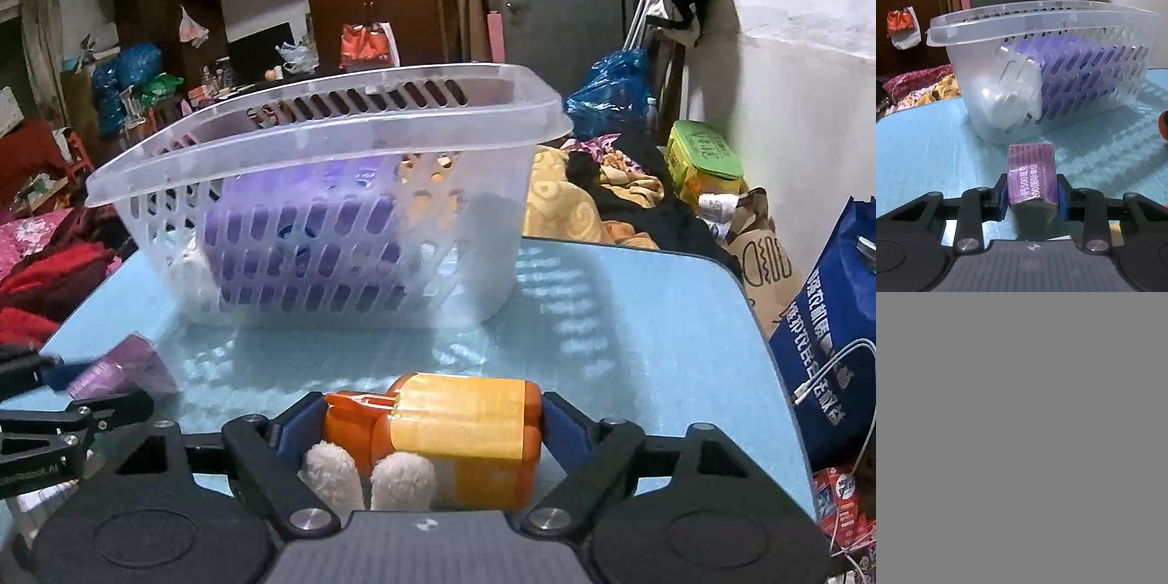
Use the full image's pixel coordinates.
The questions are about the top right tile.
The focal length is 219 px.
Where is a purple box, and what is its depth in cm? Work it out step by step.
Location: (1032, 177)
Opposite edges: (1008, 175), (1056, 173)
Size in pixels = √((1056 - 1008)² + (175 - 173)²) = 48 px
Actual size ≈ 2.9 cm
Distance from the camera = focal length × actual size / size in pixels = 219 × 2.9 / 48 = 13.2 cm
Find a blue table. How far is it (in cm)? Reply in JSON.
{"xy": [915, 156], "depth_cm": 22.1}
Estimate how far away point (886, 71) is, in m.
1.986
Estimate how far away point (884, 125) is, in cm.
27.7
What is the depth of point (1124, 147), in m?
0.216
